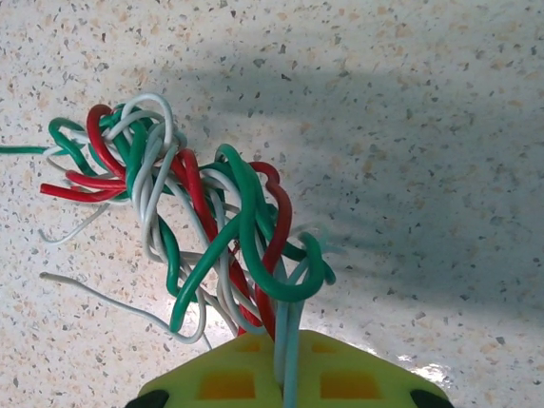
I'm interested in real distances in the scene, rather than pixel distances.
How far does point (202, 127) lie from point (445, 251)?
0.327 ft

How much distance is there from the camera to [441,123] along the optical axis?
11.9 cm

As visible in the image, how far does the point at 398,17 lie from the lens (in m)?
0.121

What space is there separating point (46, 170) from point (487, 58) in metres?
0.184

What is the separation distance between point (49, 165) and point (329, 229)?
0.431ft

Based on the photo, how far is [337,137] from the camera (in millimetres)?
130

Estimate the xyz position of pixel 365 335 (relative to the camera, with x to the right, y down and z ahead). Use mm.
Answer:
(34, 47, 132)

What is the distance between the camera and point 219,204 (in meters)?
0.094

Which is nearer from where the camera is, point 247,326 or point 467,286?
point 247,326

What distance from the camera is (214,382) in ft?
0.228

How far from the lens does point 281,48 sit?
13.4cm

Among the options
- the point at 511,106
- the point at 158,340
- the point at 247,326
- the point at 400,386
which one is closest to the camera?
the point at 400,386

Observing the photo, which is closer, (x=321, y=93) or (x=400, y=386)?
(x=400, y=386)

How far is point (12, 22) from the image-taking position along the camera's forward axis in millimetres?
173

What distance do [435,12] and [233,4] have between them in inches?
2.79

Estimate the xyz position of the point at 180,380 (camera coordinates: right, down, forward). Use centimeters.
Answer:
(-1.7, 3.2, 6.7)

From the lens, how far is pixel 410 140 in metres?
0.123

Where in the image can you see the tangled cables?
[186,218]
